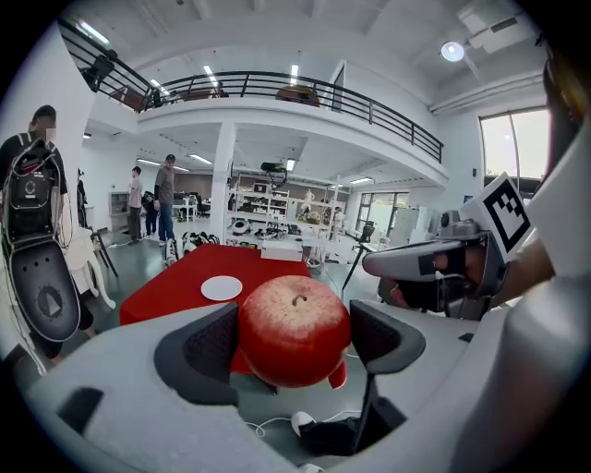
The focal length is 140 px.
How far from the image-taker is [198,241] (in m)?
1.932

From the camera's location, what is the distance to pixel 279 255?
2.672 ft

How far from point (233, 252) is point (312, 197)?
2076 mm

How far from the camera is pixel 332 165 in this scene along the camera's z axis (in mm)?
4500

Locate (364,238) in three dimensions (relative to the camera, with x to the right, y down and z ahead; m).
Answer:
(2.516, 0.148, 4.794)

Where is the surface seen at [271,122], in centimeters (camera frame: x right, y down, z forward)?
(-40.2, -192.6, 199.0)

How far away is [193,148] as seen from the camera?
3.660 meters

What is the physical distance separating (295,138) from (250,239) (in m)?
2.550

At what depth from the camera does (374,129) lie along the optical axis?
2.109m

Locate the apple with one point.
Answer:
(295, 330)

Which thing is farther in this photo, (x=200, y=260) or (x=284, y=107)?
(x=284, y=107)

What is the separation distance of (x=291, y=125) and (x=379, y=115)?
2179 millimetres

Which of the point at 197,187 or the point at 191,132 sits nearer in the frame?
the point at 191,132

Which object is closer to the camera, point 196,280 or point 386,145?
point 196,280

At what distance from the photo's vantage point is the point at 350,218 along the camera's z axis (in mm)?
6126

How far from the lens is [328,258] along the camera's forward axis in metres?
3.141

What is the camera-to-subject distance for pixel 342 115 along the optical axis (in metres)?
1.982

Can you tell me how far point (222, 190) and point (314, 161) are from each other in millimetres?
3366
